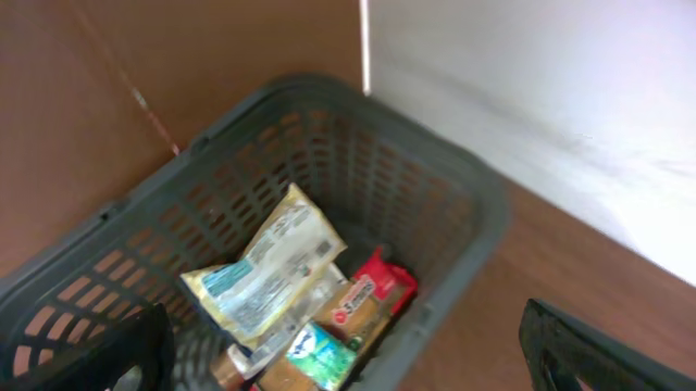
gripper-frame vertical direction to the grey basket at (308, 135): down
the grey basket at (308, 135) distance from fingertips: 420 millimeters
